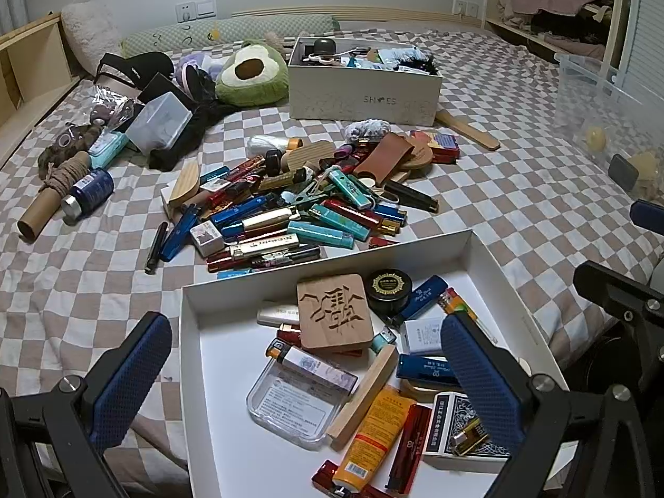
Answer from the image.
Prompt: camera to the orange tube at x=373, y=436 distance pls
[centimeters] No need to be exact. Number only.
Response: 21

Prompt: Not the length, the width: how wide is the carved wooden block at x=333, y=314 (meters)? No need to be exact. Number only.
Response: 0.06

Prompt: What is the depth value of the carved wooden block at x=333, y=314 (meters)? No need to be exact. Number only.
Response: 0.28

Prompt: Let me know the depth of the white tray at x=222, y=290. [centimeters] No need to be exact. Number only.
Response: 29

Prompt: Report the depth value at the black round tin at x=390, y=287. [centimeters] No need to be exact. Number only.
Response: 30

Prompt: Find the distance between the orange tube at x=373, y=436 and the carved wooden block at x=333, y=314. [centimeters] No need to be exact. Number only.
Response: 11

